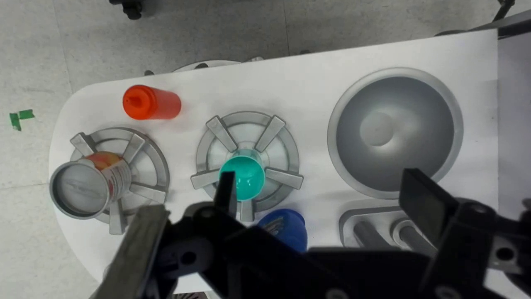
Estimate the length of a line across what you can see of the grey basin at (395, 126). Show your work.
Physical span ≈ 16.5 cm
Edge pixels: (330, 157), (458, 105)
Span in pixels = √((458 − 330)² + (157 − 105)²) = 138 px
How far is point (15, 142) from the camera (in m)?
0.890
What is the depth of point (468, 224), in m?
0.101
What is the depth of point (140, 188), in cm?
38.0
